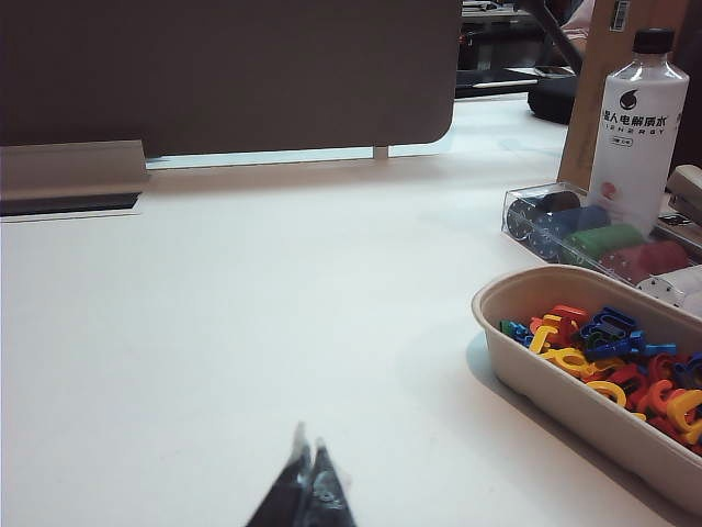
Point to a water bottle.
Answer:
(640, 111)

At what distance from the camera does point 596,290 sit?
1.136 ft

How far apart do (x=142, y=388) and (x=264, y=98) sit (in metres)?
0.446

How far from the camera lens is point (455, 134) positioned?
85.1 cm

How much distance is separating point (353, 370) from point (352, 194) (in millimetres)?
316

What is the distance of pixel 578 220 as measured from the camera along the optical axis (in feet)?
1.488

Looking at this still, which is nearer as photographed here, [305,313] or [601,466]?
[601,466]

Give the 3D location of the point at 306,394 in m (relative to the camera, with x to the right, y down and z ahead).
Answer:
(-0.032, 0.085, 0.318)

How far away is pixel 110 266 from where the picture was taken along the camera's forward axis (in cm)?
46.3

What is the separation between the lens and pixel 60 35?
0.584 metres

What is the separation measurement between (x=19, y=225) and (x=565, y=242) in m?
0.557

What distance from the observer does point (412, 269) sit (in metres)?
0.454

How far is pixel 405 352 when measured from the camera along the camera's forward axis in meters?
0.353

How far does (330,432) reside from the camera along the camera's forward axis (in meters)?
0.292

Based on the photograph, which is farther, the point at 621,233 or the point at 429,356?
the point at 621,233

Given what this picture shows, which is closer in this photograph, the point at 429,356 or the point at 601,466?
the point at 601,466

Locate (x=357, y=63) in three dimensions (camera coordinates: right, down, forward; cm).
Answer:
(-0.1, -25.9, 65.3)

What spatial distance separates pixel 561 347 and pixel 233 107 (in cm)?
51.2
